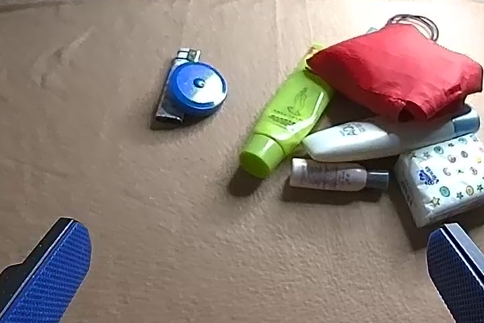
Quick check: width of the blue tape measure at <196, 85> in cm?

5

From this vantage point, how far off is the red bag at <391, 70> in cm?

30

From where this photo was taken, how far away is the green tube at <292, 112> in cm?

32

